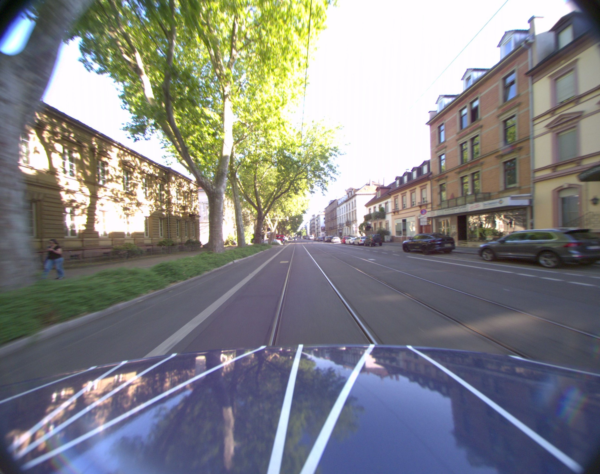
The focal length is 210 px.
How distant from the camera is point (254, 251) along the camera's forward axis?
21.3 meters

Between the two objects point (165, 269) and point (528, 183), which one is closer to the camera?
point (165, 269)

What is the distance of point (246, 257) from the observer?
1717 centimetres

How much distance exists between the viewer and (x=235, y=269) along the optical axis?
1174 centimetres

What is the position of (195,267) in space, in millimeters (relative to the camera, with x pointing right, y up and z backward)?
(-4777, -1251, -9493)

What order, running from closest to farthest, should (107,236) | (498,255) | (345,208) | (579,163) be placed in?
1. (498,255)
2. (579,163)
3. (107,236)
4. (345,208)

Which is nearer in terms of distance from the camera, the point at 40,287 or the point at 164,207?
the point at 40,287

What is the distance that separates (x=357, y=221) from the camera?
179ft

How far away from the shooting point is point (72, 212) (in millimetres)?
15682

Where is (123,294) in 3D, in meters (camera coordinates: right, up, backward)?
(-4.54, -1.41, -5.37)

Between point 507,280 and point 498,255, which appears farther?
point 498,255

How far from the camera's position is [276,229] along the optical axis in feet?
196

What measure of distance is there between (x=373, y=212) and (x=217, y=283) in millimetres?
40215

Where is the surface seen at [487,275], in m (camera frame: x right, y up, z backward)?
(7.39, -1.42, -8.36)

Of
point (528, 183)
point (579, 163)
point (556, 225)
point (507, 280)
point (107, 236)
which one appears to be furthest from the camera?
point (107, 236)

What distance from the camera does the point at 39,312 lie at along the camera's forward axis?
3674mm

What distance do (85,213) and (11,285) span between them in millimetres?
16764

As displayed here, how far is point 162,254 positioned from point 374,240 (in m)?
25.9

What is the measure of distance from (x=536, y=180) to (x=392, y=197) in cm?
2114

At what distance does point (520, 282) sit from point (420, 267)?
12.1 feet

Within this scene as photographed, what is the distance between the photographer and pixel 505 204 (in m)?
14.9

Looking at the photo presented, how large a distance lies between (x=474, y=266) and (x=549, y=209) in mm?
8863

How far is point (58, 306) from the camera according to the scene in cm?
401
